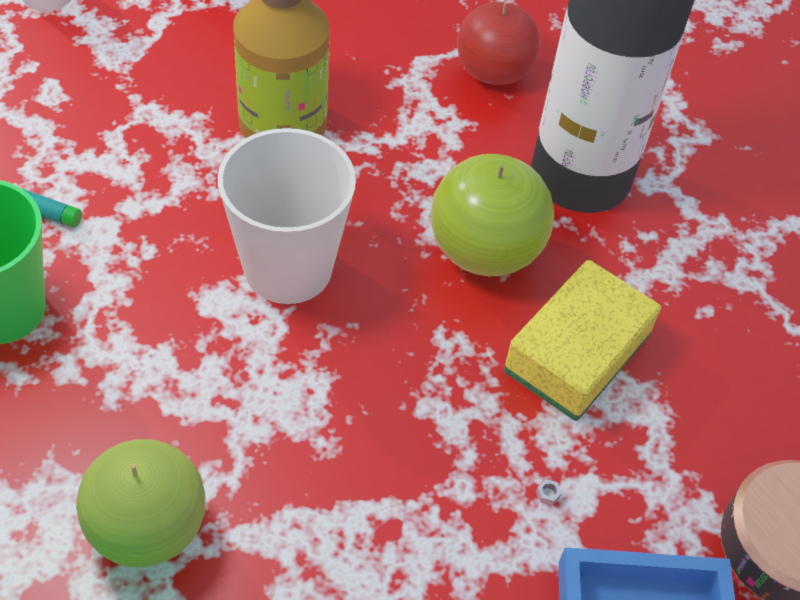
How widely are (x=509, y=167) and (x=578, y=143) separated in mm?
61

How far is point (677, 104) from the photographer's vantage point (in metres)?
0.938

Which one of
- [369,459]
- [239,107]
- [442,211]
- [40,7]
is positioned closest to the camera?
[369,459]

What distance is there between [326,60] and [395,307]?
18.2cm

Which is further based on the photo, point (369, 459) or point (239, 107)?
point (239, 107)

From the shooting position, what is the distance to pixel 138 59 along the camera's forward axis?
3.038ft

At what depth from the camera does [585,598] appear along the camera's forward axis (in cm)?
68.8

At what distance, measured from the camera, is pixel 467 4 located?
3.250 ft

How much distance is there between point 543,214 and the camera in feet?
2.560

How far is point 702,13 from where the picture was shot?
100.4 centimetres

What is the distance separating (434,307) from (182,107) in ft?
0.845

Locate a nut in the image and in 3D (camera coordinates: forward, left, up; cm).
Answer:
(550, 486), at (72.9, -9.2, -11.4)

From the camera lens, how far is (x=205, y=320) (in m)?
0.787

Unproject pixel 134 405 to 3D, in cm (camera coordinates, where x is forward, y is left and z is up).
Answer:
(74.5, 16.6, -6.6)

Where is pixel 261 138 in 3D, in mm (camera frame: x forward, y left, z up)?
(763, 89, 103)

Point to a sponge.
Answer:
(581, 339)

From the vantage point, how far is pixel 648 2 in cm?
71.1

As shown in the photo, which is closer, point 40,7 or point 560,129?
point 560,129

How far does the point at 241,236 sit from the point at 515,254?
17.8 centimetres
